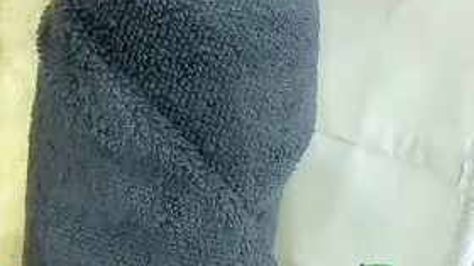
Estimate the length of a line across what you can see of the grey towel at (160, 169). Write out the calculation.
True span ≈ 7.3 cm
Edges: (28, 160), (288, 179)
Span in the image = √((288 − 28)² + (179 − 160)²) = 261 px
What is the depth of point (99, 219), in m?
0.160
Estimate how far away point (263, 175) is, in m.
0.164
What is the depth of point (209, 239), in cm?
16.1
